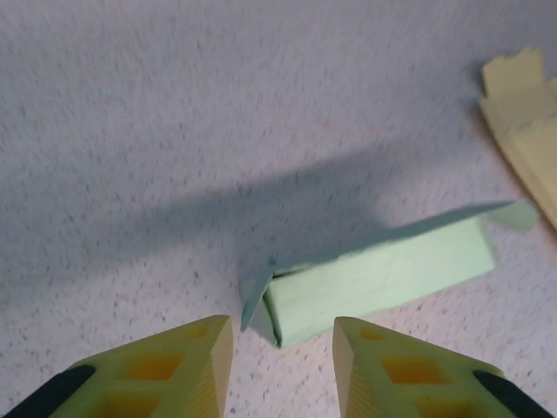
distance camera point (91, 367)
Roughly 6.3 centimeters from the viewpoint.
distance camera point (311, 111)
Roughly 35.2 centimeters from the viewpoint.
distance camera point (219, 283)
Roughly 27.9 centimeters from the viewpoint.
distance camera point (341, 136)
Roughly 34.7 centimeters from the viewpoint.
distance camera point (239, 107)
Roughly 33.9 centimeters from the viewpoint.
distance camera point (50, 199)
Roughly 28.0 centimeters from the viewpoint.
